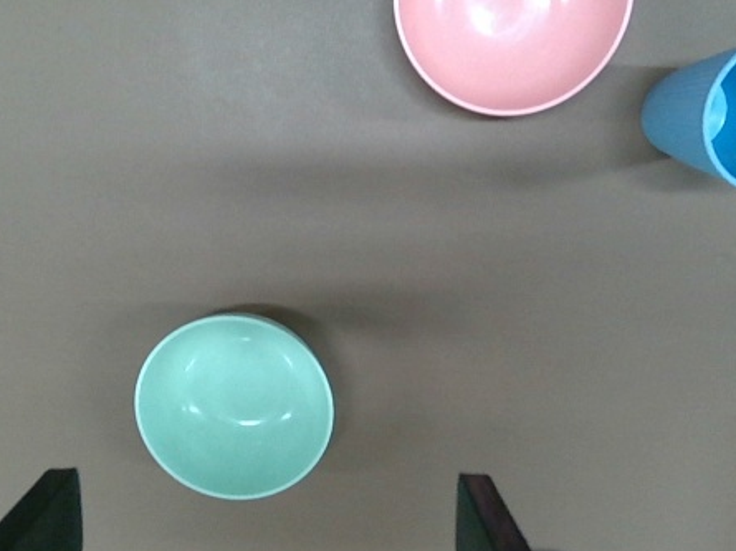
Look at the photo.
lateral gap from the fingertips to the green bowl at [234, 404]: 48 millimetres to the left
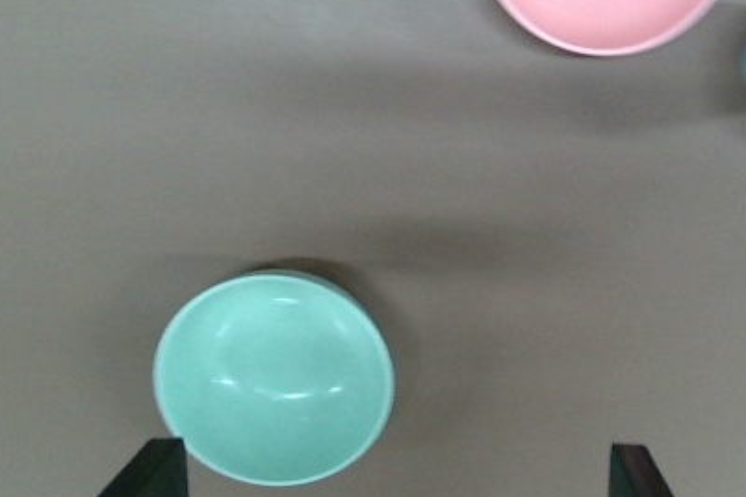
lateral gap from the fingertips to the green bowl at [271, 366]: 101 millimetres to the left
